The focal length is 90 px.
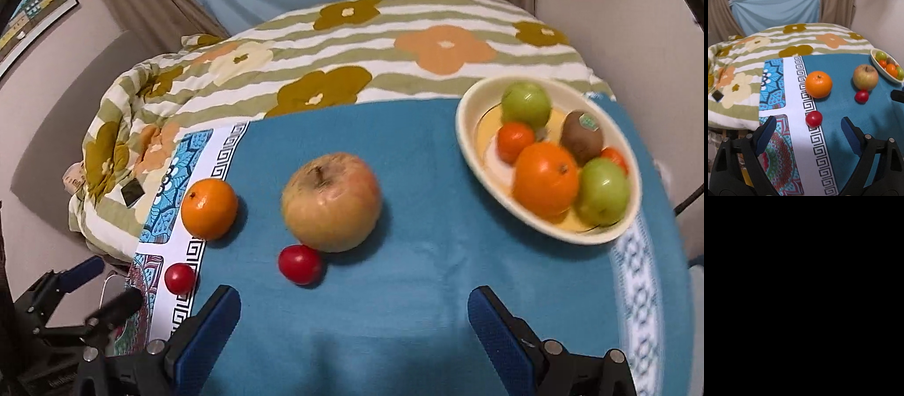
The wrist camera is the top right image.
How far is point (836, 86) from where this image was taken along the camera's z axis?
0.756ft

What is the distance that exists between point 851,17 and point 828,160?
1.662 meters

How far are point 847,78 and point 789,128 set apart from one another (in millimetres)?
205

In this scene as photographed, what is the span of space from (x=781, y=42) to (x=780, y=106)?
723 millimetres

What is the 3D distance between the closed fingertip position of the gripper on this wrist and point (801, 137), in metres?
0.066

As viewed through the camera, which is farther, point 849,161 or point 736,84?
point 736,84

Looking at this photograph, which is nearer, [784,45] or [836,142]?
[836,142]

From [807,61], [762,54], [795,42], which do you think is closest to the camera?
[807,61]

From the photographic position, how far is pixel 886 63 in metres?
0.241

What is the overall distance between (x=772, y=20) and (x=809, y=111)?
58.48 inches

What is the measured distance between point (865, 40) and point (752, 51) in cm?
112.8

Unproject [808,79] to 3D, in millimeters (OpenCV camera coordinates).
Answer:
(6, -37, 186)

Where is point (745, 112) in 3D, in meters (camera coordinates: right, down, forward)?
(-0.299, 0.078, 0.389)

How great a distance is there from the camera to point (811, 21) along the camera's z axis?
112.5cm

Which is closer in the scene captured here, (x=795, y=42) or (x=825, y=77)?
(x=825, y=77)

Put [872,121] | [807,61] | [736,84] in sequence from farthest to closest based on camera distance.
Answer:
[736,84] → [807,61] → [872,121]

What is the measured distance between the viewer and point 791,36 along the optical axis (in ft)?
2.413

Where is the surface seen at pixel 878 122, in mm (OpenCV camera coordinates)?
(182, 65, 176)

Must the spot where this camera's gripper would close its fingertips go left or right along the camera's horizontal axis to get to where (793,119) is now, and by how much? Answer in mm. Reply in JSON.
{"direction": "left", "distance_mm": 31}

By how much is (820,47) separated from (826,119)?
61.8cm

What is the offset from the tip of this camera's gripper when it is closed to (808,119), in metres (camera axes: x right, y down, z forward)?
(0.001, 0.012, 0.033)

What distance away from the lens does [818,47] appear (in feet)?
2.057

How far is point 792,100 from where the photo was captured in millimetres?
211

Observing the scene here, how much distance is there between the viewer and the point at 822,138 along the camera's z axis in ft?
0.558

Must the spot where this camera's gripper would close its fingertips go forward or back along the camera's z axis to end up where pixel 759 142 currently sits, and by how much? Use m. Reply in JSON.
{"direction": "back", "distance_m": 0.063}

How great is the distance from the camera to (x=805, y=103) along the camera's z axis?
20.7cm

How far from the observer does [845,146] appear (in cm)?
15.8
